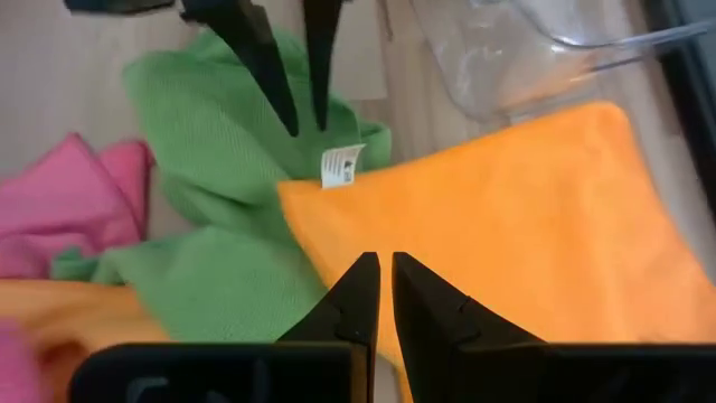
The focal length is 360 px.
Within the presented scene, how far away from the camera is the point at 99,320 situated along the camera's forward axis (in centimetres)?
16.9

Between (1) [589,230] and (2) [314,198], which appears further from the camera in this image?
(1) [589,230]

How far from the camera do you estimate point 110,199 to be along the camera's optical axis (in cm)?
21.9

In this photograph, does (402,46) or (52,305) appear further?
(402,46)

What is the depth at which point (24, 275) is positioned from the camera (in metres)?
0.180

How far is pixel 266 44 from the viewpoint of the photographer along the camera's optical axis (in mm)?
183

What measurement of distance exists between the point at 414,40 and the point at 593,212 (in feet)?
0.633

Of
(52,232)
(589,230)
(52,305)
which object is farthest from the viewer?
(589,230)

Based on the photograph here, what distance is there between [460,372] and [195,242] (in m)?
0.163

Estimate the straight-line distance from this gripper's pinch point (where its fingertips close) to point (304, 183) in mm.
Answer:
103

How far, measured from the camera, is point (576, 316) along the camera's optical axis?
10.06 inches

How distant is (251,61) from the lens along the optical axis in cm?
18.0

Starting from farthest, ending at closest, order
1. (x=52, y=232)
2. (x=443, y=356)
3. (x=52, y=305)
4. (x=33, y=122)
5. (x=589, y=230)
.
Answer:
(x=589, y=230), (x=33, y=122), (x=52, y=232), (x=52, y=305), (x=443, y=356)

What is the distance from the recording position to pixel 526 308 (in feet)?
0.826

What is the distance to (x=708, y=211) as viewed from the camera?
291 millimetres

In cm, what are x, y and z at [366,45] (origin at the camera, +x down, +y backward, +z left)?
(-12.3, -28.3, -0.9)

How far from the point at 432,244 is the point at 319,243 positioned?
97mm

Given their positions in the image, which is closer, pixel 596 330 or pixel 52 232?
pixel 52 232

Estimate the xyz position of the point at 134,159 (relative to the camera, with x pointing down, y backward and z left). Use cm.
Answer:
(-2.8, -23.2, 14.1)

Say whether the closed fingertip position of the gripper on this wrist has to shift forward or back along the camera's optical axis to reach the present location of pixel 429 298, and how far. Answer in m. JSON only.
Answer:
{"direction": "back", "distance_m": 0.033}

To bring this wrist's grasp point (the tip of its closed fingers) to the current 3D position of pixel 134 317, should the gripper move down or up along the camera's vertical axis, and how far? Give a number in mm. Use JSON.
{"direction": "down", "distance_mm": 35}

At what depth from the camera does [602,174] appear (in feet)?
0.935

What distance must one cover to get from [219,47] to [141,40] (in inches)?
2.38

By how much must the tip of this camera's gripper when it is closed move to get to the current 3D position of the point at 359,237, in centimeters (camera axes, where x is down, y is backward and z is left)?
(0.2, -10.5, 0.7)

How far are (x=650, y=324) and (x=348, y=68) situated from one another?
29.2 cm

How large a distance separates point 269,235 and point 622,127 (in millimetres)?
296

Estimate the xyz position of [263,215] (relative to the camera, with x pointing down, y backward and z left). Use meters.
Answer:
(0.007, -0.213, 0.053)
